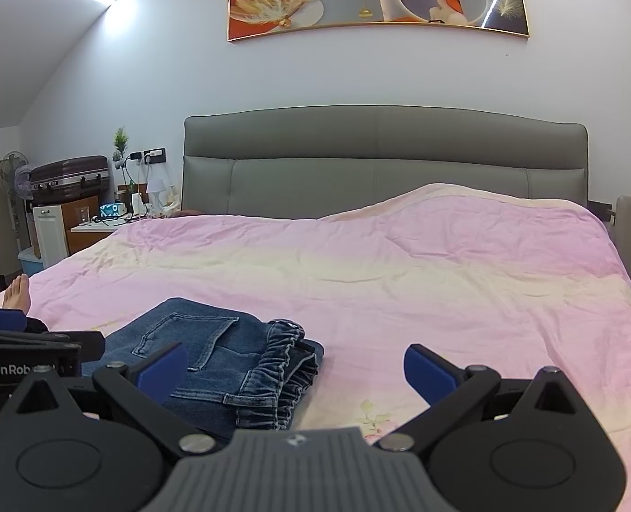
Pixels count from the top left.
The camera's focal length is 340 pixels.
(1) Find the depth of the pants at (220, 358). Answer in a sentence.
Solution: Along the camera's viewing axis, the pants at (220, 358) is 0.39 metres out.
(2) Find the depth of pixel (290, 98). Answer in a sentence.
Solution: Along the camera's viewing axis, pixel (290, 98) is 1.43 metres out.
(3) Find the depth of pixel (212, 49). Answer in a sentence.
Solution: Along the camera's viewing axis, pixel (212, 49) is 1.44 metres out.
